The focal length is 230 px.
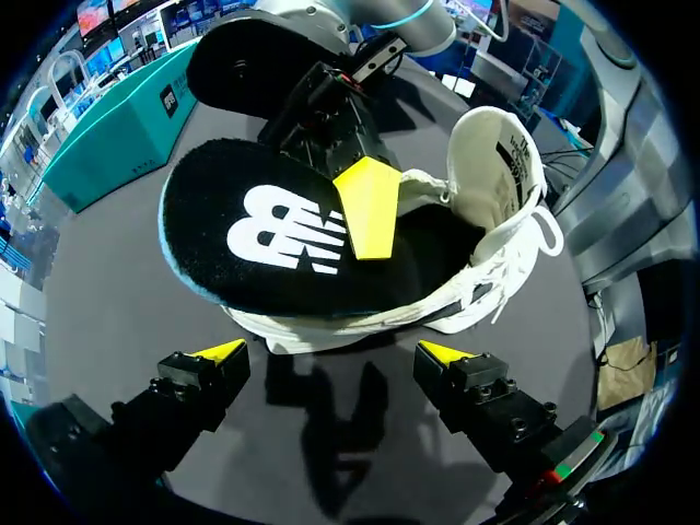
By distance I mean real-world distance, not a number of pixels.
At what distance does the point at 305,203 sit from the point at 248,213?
0.023 m

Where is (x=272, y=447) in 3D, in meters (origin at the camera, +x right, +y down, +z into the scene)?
(-0.060, 0.159, 0.144)

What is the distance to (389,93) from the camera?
0.363 m

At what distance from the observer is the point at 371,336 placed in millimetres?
190

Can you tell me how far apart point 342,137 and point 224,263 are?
7.3 centimetres

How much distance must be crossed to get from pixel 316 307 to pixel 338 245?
26 millimetres

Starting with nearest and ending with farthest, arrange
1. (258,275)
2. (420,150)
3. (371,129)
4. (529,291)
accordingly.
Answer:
(258,275)
(371,129)
(529,291)
(420,150)

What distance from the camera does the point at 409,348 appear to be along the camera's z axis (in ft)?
0.612

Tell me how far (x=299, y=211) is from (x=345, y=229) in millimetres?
21

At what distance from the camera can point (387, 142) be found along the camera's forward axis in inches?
11.44

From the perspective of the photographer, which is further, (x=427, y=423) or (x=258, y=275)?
(x=427, y=423)

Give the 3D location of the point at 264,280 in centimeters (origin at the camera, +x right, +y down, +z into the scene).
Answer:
(-2.2, 0.5, 6.1)

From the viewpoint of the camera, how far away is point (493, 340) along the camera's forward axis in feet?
0.619

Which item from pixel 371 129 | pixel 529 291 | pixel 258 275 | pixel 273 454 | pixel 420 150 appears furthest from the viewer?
pixel 420 150

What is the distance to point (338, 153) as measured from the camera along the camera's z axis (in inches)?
3.55

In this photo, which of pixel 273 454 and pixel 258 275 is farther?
pixel 273 454

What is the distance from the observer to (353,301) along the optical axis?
3.29 inches

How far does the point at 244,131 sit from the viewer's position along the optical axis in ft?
0.956

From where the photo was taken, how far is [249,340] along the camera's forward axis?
0.181 meters

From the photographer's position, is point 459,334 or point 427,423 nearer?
point 427,423

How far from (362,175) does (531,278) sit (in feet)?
0.884

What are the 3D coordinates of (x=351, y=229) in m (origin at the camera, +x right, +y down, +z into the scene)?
(0.003, -0.013, 0.088)

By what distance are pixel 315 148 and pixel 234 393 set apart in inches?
5.17
